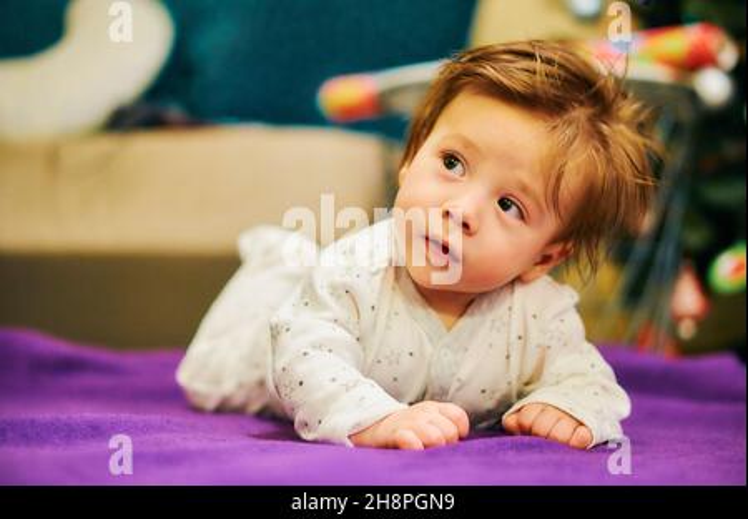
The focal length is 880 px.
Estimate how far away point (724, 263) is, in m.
1.216
